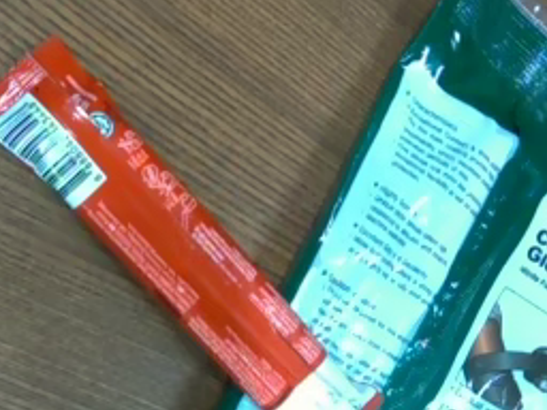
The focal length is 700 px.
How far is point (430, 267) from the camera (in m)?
0.23
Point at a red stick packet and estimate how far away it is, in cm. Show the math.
Location: (45, 112)
Edge pixels: (155, 291), (221, 228)
Size in pixels = √((221 − 155)² + (291 − 228)²) = 91 px
Real size ≈ 2.7 cm
Depth = focal length × real size / size in pixels = 700 × 2.7 / 91 = 20.8 cm
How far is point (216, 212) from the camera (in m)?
0.22
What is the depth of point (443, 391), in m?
0.24
